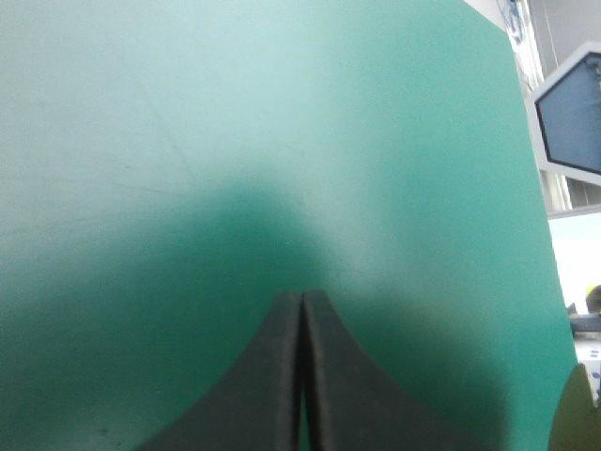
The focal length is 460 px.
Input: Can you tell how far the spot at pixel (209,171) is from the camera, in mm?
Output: Around 300mm.
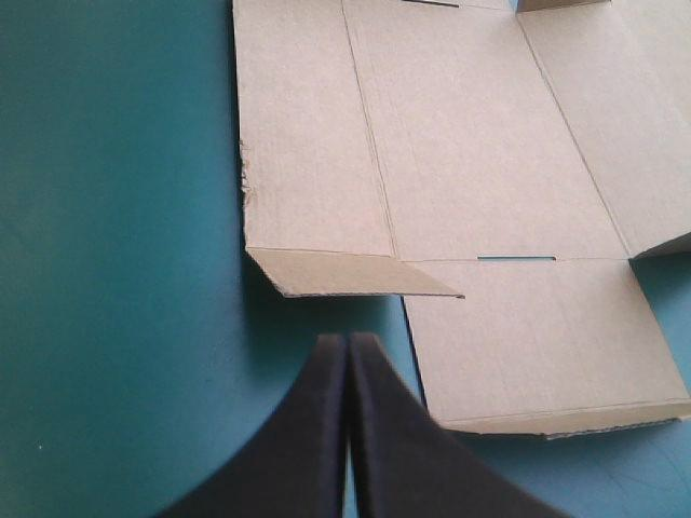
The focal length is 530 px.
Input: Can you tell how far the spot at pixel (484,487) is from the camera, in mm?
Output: Around 63mm.
